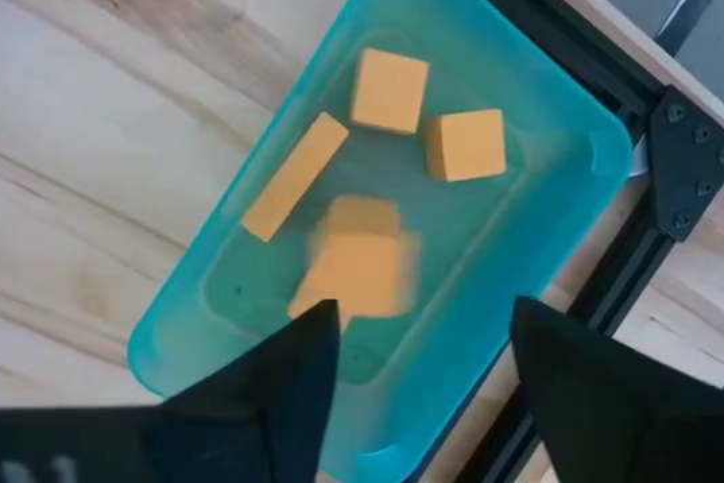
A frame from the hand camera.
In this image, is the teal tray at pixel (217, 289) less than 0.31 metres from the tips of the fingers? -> yes
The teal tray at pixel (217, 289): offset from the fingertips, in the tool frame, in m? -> 0.096 metres left; 0.045 metres down; 0.106 metres forward
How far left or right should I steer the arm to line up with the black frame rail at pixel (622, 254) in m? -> 0.128 metres right
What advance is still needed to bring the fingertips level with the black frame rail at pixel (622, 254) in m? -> approximately 0.140 metres
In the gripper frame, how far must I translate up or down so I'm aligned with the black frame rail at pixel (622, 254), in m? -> 0.039 metres down
